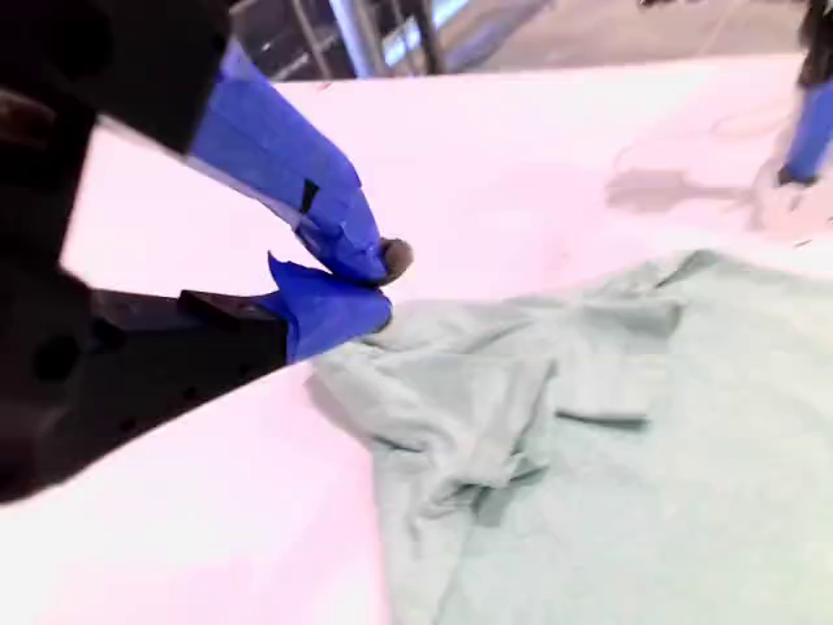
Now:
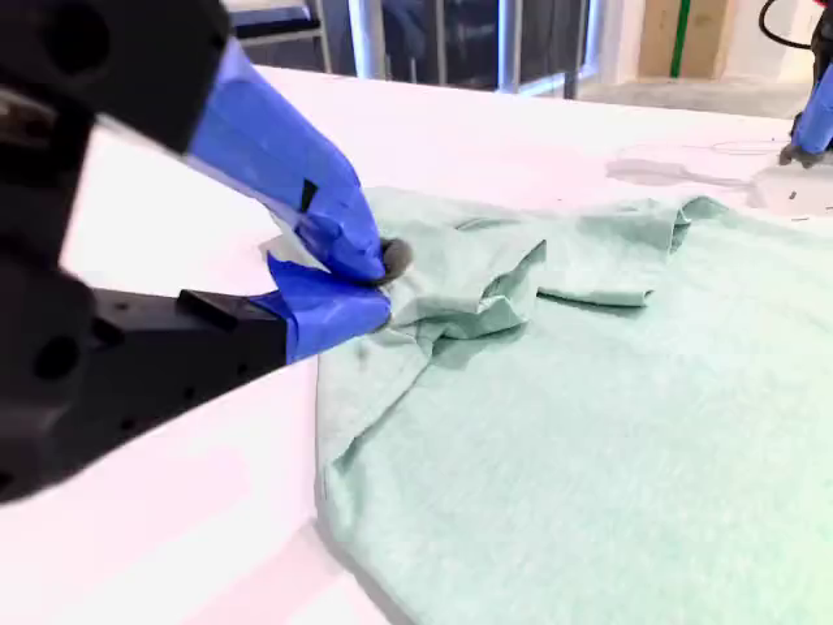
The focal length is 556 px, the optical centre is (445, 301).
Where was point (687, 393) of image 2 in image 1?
[694, 530]
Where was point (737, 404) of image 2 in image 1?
[738, 538]
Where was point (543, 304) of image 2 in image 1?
[560, 428]
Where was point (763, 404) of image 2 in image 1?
[760, 535]
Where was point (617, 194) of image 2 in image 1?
[617, 232]
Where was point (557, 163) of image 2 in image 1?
[554, 189]
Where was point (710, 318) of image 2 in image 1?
[711, 422]
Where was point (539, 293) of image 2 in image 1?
[556, 414]
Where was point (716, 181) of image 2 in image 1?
[718, 192]
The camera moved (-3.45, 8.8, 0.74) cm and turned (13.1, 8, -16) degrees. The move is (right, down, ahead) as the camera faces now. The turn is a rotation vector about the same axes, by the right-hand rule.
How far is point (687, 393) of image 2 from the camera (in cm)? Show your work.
Match in image 1: (694, 530)
Lens distortion: too large to triangulate
Depth by eye ≈ 12.8 cm
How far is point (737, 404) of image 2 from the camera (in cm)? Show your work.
Match in image 1: (738, 538)
Lens distortion: too large to triangulate
Depth by eye ≈ 12.5 cm
